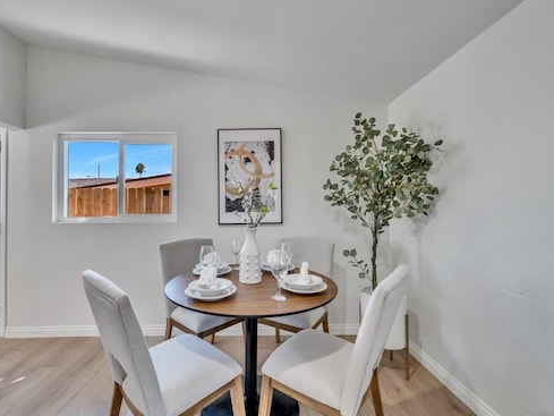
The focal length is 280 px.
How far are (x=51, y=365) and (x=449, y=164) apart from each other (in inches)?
132

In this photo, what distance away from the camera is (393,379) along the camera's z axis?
7.15ft

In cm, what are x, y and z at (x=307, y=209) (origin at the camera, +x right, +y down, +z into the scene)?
(28, 0, 276)

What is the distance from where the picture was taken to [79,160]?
267 cm

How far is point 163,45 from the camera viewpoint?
2184mm

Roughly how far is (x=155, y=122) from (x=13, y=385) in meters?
2.33

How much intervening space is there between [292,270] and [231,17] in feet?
5.72

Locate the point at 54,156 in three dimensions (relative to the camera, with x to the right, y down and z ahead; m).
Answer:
(-2.19, -0.50, 2.58)

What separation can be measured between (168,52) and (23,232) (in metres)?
2.20

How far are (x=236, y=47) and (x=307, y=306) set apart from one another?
1.87m

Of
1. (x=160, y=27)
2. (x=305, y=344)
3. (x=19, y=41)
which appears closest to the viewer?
(x=305, y=344)

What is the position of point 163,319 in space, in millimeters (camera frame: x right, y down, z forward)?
(-1119, 1078, 2713)

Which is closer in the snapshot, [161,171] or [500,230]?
[500,230]

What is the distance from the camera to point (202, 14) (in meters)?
1.69

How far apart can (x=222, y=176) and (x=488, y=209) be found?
6.63ft

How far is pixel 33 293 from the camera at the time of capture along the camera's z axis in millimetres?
2580

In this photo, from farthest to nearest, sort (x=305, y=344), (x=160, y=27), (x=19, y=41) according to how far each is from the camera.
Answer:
(x=19, y=41)
(x=160, y=27)
(x=305, y=344)

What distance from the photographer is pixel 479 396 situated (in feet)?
6.00

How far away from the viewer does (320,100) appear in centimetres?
273

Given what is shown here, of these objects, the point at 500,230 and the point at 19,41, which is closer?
the point at 500,230

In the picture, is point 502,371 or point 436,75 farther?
point 436,75

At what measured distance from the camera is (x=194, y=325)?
1.89 meters

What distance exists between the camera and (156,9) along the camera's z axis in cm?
171
